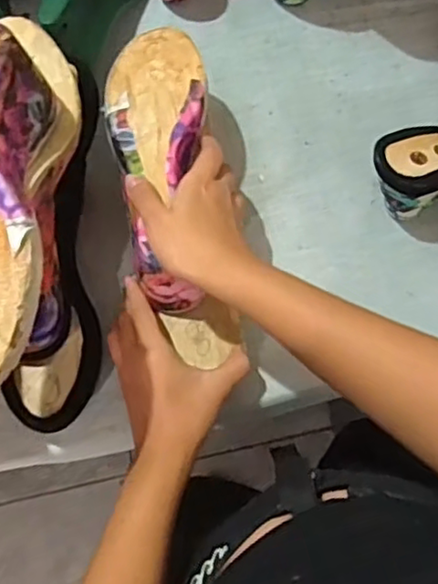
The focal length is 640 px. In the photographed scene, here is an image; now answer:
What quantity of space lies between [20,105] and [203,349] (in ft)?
0.785

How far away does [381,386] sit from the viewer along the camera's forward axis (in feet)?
1.224

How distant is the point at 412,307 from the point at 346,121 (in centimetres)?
18.9

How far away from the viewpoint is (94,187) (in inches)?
23.07

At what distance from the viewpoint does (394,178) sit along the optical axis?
509 mm

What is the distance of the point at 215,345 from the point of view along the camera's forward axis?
534 millimetres

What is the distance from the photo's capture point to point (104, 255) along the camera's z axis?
578mm

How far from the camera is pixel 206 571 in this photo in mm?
426

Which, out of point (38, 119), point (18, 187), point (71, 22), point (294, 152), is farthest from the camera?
point (294, 152)

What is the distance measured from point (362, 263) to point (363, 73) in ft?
0.660

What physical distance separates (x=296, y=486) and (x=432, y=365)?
11.8cm

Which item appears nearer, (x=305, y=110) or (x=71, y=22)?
(x=71, y=22)

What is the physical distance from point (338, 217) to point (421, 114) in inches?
5.36

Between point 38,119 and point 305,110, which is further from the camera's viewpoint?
point 305,110

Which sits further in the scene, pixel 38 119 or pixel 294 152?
pixel 294 152

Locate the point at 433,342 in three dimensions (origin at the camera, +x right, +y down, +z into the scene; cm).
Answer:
(12.1, 2.5, 36.6)

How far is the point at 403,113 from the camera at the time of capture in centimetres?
59.9

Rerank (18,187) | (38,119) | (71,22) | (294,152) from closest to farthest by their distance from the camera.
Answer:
(18,187) < (38,119) < (71,22) < (294,152)

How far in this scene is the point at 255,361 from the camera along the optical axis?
1.820ft

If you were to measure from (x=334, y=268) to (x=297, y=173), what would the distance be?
3.87 inches

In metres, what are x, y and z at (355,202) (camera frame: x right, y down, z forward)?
(0.129, -0.087, 0.589)

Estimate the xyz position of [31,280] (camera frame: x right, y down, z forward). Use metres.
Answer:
(-0.096, -0.009, 0.340)

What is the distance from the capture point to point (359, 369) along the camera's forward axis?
1.251ft
